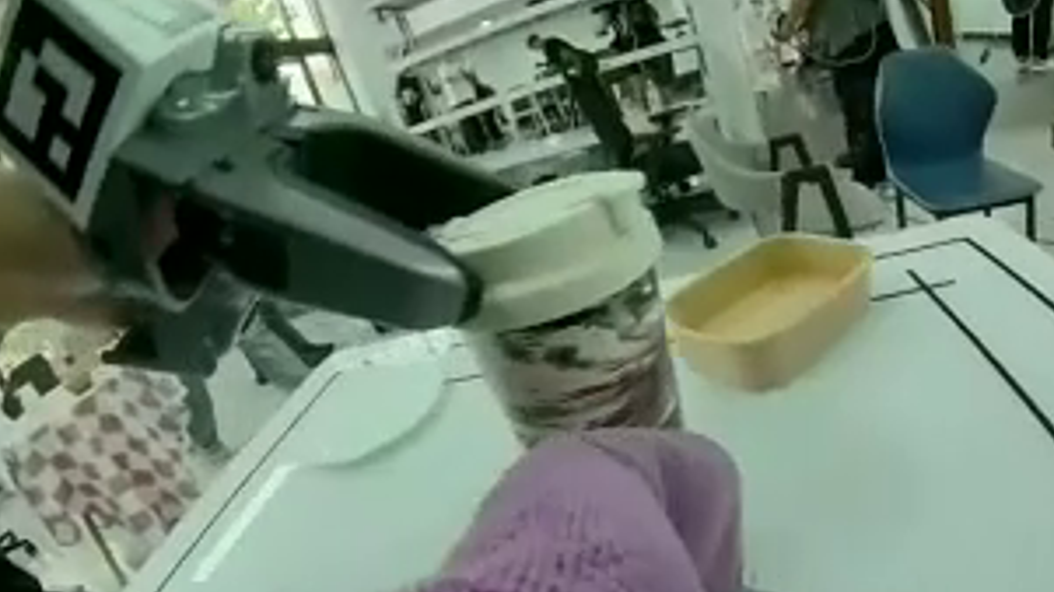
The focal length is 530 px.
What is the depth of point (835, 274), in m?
0.437
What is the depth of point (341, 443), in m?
0.478
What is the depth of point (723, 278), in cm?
46.2
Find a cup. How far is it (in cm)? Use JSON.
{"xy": [572, 348], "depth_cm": 18.1}
